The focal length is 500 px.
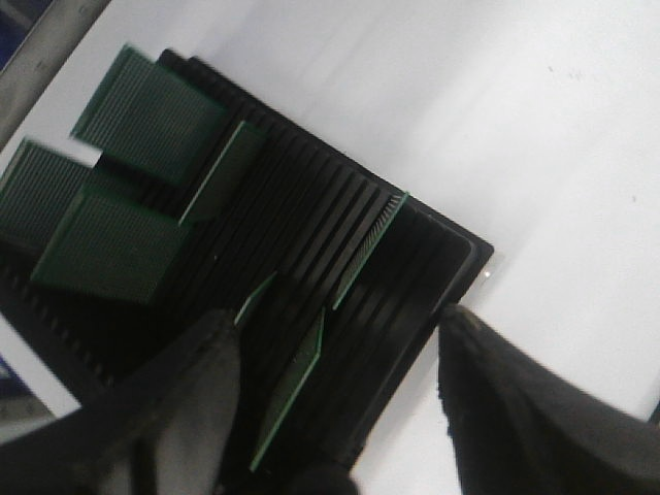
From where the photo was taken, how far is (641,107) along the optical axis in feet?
0.96

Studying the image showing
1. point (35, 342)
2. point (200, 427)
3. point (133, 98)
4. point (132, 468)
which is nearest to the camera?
point (132, 468)

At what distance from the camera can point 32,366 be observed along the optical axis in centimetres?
37.8

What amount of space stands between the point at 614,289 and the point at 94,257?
29.2 centimetres

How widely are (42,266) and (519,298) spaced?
0.27 m

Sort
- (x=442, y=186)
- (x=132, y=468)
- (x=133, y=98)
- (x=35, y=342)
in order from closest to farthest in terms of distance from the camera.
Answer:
(x=132, y=468) → (x=35, y=342) → (x=133, y=98) → (x=442, y=186)

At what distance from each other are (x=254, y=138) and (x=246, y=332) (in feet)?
0.38

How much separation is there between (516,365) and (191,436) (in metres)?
0.06

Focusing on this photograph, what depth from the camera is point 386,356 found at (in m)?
0.28

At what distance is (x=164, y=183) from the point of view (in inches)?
13.39

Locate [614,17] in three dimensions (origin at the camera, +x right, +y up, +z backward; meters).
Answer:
(0.171, 0.126, -0.308)

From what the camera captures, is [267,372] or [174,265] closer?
[267,372]

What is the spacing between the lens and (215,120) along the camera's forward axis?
0.33 metres

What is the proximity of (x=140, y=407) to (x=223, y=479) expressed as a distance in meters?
0.17

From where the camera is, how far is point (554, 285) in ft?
0.94

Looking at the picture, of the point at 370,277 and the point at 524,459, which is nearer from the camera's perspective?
the point at 524,459

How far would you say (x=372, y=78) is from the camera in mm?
347

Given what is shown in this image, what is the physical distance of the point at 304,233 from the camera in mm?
303

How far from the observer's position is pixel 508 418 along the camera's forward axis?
84mm

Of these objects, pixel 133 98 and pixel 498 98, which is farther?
pixel 498 98

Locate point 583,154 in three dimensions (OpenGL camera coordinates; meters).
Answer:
(0.146, 0.041, -0.296)

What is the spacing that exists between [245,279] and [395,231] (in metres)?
0.10

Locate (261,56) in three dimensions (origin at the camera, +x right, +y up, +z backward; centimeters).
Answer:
(-5.2, 12.6, -37.9)
